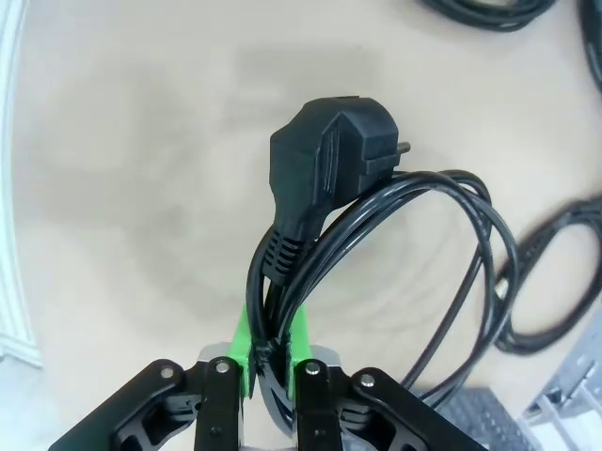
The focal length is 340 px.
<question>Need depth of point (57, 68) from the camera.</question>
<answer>Roughly 160 mm.</answer>
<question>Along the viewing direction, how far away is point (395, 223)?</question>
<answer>Roughly 223 mm.</answer>
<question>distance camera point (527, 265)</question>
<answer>Roughly 230 mm.</answer>
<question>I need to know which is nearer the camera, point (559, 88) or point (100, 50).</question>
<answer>Point (100, 50).</answer>
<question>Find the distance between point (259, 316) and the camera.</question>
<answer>Roughly 120 mm.</answer>
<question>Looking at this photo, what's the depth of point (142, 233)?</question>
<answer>Roughly 212 mm.</answer>
